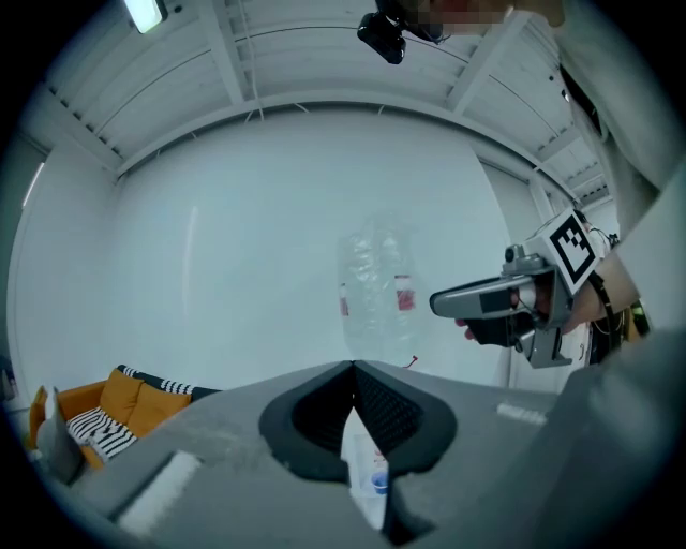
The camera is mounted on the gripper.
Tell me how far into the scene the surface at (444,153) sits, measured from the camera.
1.169 m.
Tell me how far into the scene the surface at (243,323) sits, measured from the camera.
0.753 m.
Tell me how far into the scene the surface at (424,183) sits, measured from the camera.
1.041 m.
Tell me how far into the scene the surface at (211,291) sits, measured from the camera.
0.762 m.
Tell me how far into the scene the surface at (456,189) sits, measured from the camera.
1.080 m.
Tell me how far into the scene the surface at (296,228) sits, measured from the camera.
0.873 m.
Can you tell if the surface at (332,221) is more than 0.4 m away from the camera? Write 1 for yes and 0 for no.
1
